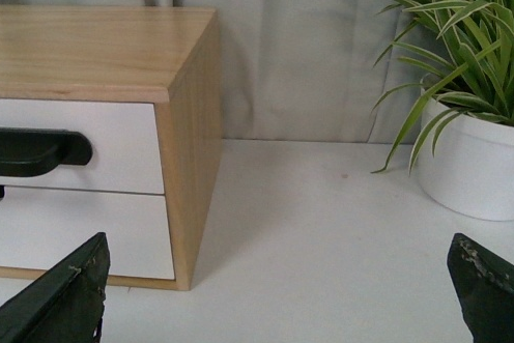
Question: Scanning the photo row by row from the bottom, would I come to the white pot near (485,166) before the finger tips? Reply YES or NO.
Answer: NO.

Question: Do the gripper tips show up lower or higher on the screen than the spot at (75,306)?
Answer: In the photo, the gripper tips appear higher than the spot at (75,306).

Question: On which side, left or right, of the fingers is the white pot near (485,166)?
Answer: Right, I think.

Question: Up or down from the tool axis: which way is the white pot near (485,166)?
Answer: It's down in the gripper's frame.

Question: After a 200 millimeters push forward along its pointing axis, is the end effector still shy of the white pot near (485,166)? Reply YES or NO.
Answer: YES.

